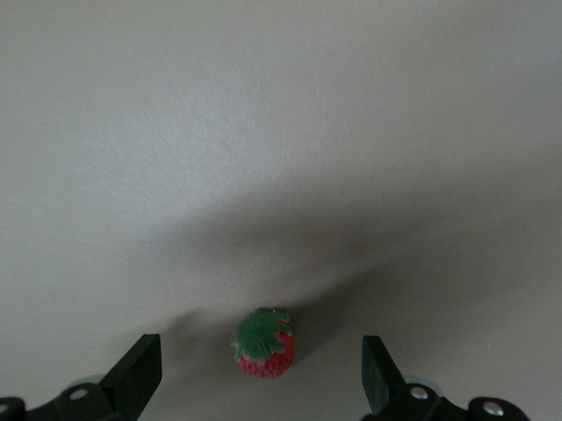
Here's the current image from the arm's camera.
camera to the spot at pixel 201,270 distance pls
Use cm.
Around 18 centimetres.
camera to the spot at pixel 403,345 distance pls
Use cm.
Around 19 centimetres.
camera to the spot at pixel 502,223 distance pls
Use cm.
Around 19 centimetres.
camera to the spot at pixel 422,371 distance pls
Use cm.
Around 19 centimetres.
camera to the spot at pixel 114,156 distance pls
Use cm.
Around 17 centimetres.
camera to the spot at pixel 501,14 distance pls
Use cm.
Around 18 centimetres.
